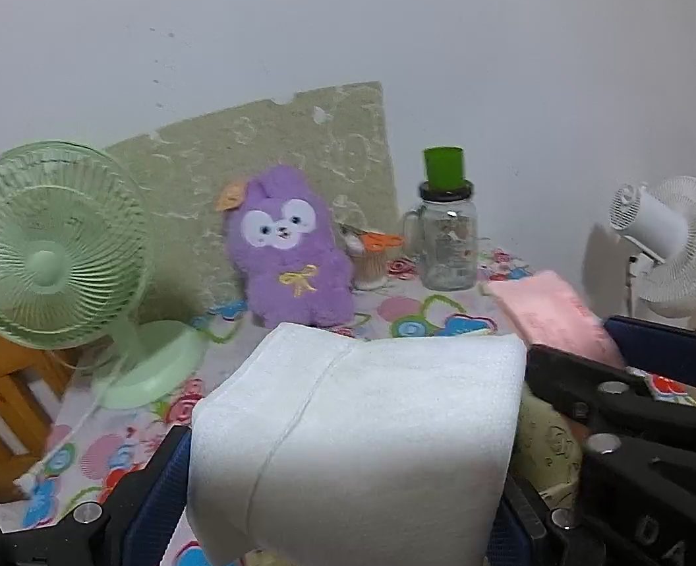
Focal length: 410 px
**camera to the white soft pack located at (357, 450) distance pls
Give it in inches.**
3.3 in

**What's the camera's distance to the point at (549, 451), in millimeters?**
216 mm

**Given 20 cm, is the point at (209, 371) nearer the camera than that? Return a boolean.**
false

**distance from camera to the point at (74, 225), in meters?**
0.295 m

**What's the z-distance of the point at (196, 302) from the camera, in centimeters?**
58.9 cm

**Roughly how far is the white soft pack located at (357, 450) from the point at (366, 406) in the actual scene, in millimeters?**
13 mm

